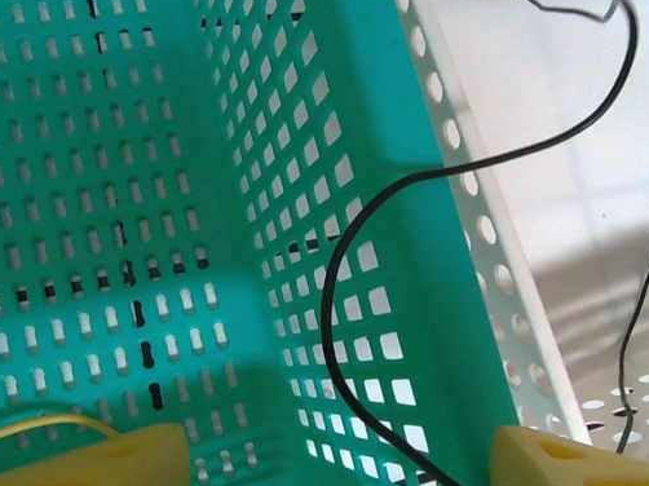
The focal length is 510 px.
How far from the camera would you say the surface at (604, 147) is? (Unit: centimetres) 24.3
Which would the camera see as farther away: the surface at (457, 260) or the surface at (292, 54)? surface at (292, 54)
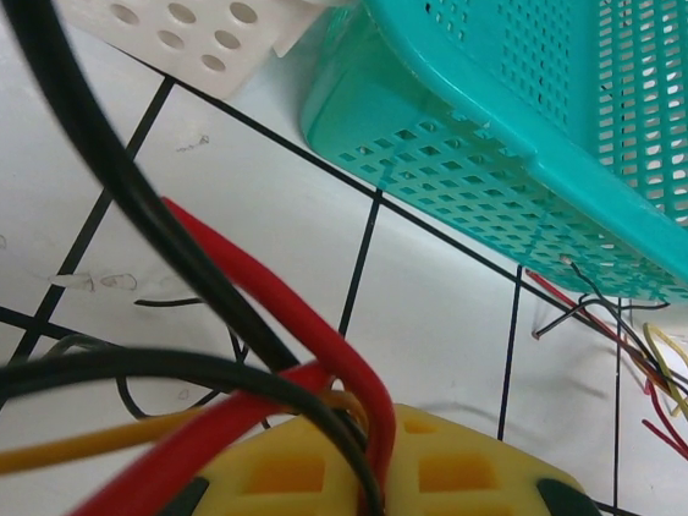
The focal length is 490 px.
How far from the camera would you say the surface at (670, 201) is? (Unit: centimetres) 26.9
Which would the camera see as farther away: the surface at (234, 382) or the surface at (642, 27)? surface at (642, 27)
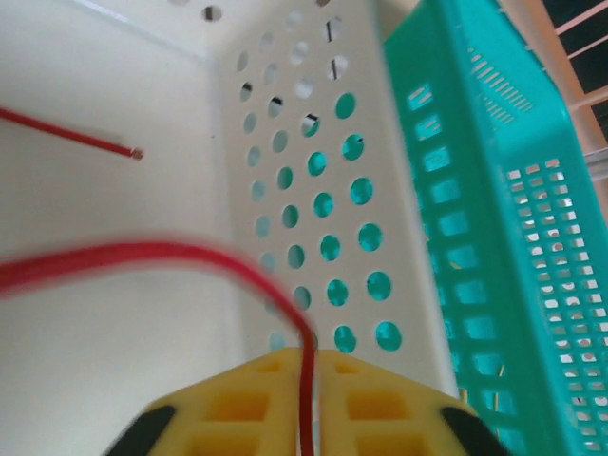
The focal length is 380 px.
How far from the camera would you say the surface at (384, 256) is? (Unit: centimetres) 11.0
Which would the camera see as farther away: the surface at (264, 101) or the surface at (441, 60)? surface at (264, 101)
